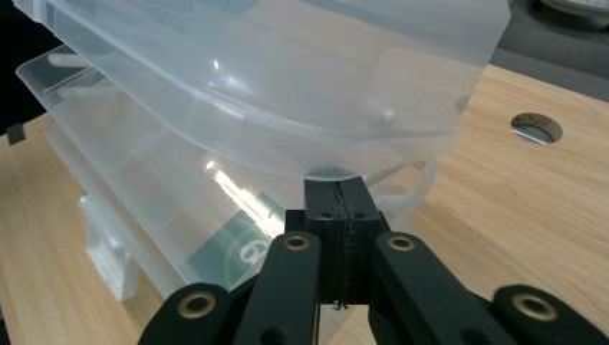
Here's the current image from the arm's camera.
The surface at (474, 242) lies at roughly 11 inches from the camera.
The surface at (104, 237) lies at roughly 9 inches from the camera.
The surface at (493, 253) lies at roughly 11 inches from the camera.
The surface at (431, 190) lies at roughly 12 inches from the camera.
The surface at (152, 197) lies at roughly 9 inches from the camera.
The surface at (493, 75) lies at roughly 16 inches from the camera.
